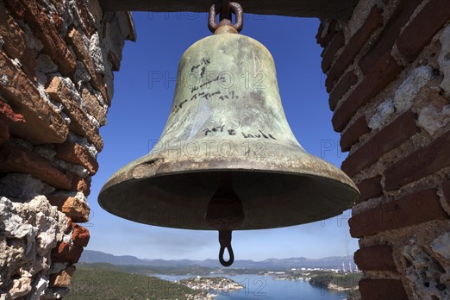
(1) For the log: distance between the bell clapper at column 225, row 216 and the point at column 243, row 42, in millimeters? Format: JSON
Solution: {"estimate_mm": 372}
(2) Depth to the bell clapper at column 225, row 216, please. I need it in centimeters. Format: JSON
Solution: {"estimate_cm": 81.0}
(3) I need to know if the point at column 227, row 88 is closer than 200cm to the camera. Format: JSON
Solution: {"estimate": true}
